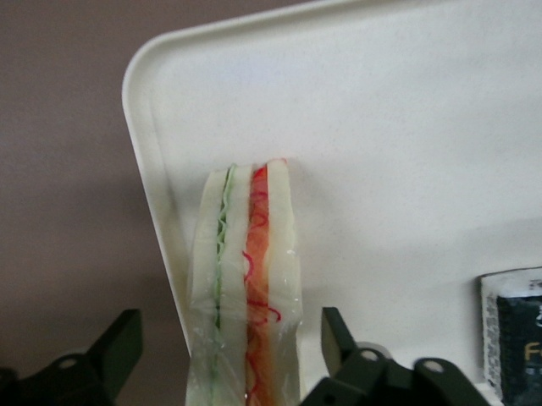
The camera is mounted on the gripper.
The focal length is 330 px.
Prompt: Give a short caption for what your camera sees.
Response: Wrapped sandwich on a white tray

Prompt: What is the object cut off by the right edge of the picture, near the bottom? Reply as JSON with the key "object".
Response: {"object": "dark package with a white speckled border"}

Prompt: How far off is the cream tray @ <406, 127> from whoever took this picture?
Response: Around 185 mm

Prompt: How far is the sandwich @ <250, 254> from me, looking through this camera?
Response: Around 146 mm

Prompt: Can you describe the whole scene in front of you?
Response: A pale tray with rounded corners rests on a brownish surface, holding a sandwich in clear wrap with green and red-orange fillings between white bread. A dark package with a whitish patterned border is partly visible at the right. The two black fingers of my gripper reach in from the bottom, one on each side of the sandwich.

